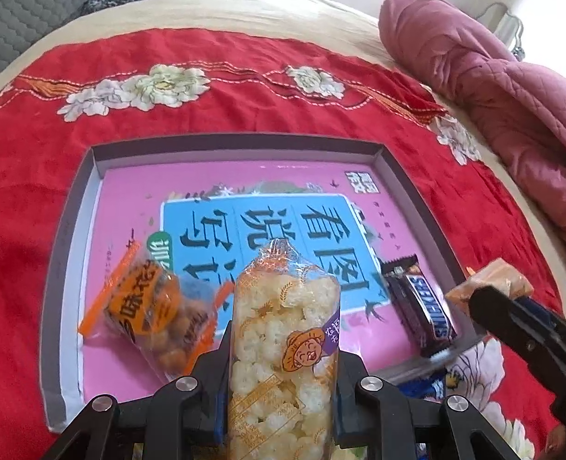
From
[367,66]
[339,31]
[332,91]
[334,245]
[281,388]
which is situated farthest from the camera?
[339,31]

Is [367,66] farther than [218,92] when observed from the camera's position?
Yes

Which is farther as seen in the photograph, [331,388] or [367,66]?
[367,66]

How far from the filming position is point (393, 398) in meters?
0.066

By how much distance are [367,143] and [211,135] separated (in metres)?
0.162

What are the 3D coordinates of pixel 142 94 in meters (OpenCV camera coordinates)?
(-0.176, -0.176, 0.303)

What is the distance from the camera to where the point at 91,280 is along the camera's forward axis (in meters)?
0.165

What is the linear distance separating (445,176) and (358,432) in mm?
374

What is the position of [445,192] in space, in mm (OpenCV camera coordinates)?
(207, -52, 323)

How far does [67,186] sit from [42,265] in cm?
8.1

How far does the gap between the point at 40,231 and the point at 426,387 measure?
0.985ft

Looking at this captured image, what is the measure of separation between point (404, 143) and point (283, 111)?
16.6cm

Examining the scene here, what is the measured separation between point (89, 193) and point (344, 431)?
0.243 m

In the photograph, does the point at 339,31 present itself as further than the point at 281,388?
Yes

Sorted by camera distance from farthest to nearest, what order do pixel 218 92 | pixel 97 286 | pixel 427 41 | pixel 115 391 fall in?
pixel 427 41, pixel 218 92, pixel 97 286, pixel 115 391

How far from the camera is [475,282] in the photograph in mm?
122

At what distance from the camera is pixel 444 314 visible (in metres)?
0.187

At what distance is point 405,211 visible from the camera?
270mm

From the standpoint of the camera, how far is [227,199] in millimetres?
234

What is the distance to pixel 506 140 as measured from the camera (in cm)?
48.5

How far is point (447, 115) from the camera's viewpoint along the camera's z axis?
0.414 meters

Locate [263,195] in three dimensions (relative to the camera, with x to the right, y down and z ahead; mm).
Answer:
(-17, -30, 246)

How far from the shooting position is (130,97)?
11.72 inches
